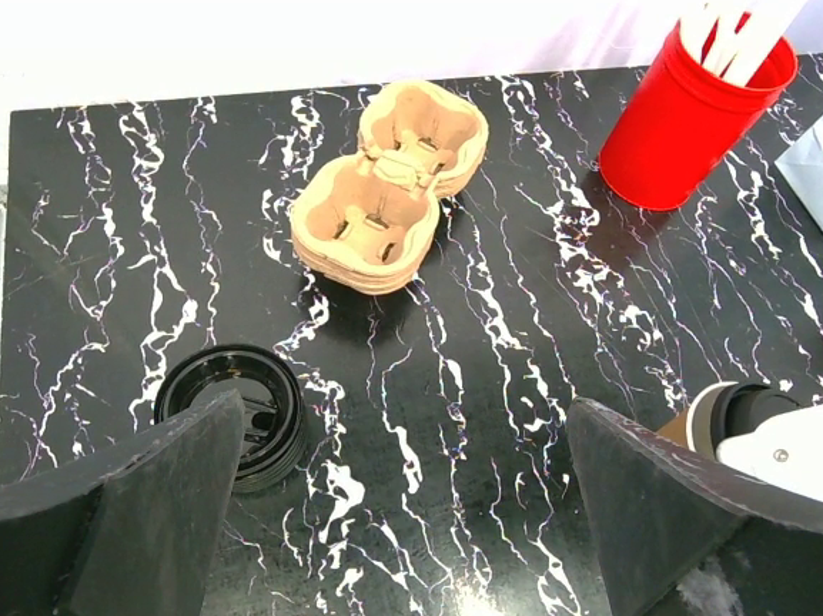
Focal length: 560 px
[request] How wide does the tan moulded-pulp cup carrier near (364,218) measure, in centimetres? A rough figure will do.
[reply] It's about 9 cm across.
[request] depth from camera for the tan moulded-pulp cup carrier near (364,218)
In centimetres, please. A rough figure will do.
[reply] Close to 48 cm.
